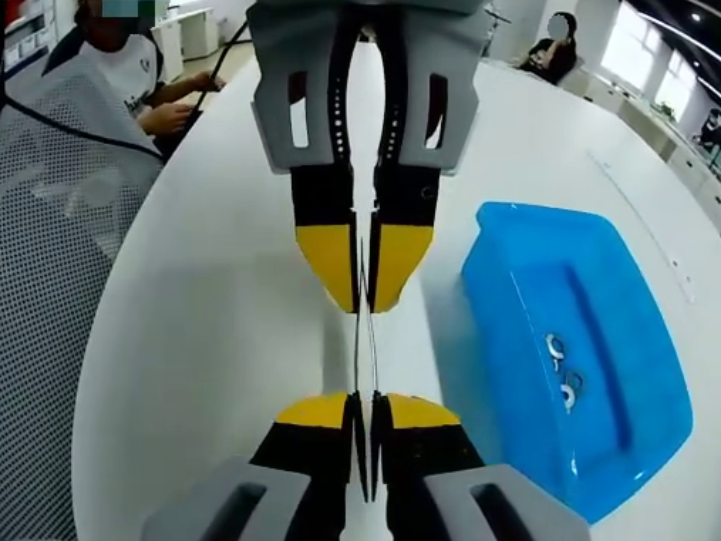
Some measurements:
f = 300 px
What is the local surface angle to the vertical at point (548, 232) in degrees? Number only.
3
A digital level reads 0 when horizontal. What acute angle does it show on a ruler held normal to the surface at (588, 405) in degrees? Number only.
90
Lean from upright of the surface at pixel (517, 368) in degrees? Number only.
2
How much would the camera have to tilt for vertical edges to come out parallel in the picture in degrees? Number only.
54
